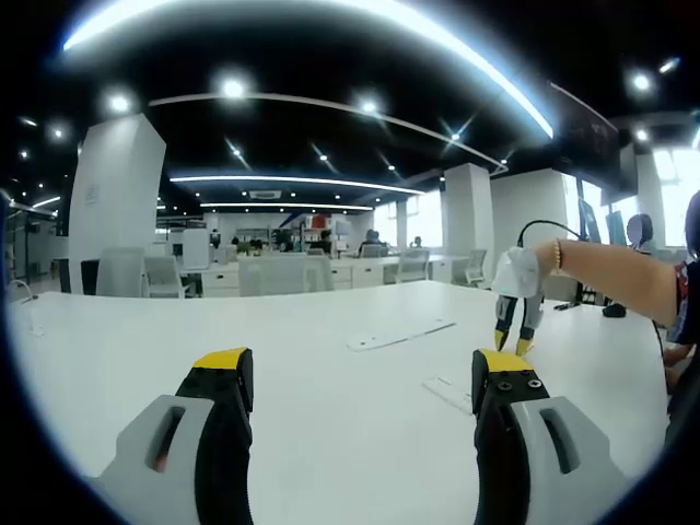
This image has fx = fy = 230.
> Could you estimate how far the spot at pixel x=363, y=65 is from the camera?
205.2 centimetres
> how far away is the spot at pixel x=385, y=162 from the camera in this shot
476.8 centimetres
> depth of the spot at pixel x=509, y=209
461.2 centimetres
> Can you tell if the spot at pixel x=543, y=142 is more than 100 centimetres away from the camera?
Yep
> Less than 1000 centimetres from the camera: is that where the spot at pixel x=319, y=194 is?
Yep
